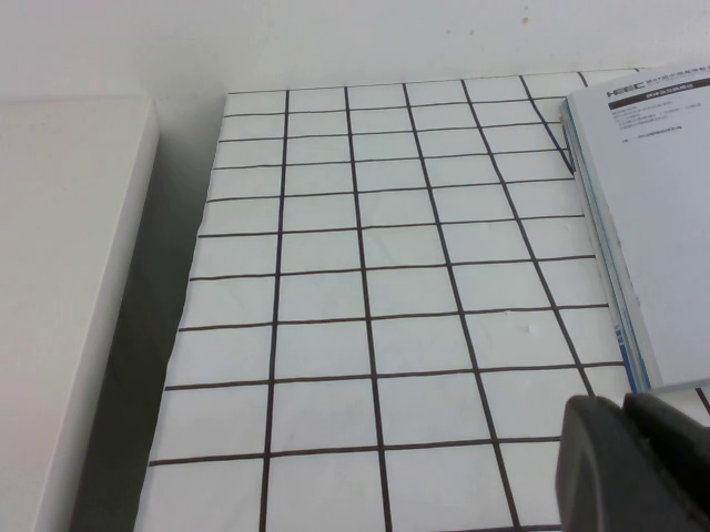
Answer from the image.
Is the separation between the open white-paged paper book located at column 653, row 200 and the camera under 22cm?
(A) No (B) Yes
A
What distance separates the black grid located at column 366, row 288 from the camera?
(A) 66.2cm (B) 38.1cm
B
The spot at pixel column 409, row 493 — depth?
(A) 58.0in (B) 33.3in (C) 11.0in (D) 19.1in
C
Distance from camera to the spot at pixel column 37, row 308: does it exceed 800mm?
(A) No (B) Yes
A
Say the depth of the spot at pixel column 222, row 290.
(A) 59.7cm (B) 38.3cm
B
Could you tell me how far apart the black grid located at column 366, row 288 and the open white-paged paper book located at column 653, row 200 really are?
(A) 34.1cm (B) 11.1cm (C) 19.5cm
C
